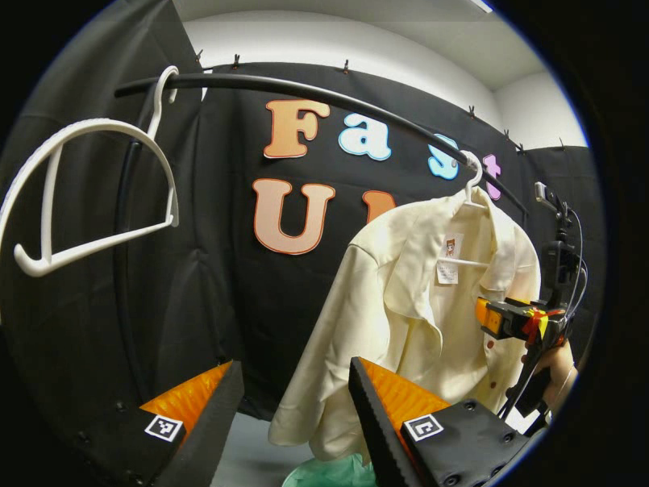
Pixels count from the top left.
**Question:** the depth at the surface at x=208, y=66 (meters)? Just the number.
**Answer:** 0.904

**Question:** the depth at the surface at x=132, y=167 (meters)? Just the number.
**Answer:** 0.163

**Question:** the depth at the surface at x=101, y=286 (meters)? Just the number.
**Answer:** 0.517

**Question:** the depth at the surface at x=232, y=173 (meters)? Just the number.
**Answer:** 0.929

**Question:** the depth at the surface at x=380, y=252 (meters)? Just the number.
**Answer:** 0.324

